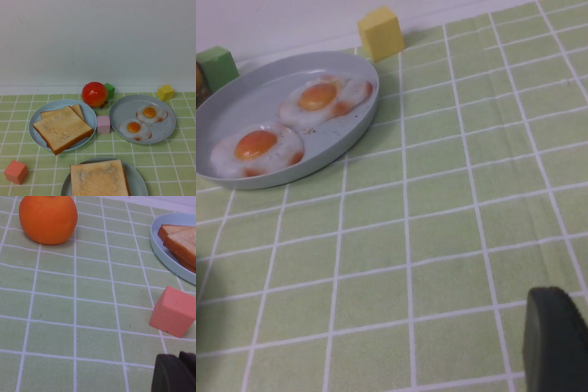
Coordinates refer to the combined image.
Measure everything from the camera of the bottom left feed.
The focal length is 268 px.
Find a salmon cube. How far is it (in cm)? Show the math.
Position in the image: (173, 311)
Edges: (166, 332), (184, 292)
Size in pixels = sqrt((184 - 166)^2 + (332 - 292)^2) = 44 px
Real size ≈ 4.8 cm
Distance from the camera = focal length * real size / size in pixels = 268 * 4.8 / 44 = 29.2 cm
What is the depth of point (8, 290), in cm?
29.8
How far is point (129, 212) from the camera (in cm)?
48.1
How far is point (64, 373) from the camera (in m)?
0.244
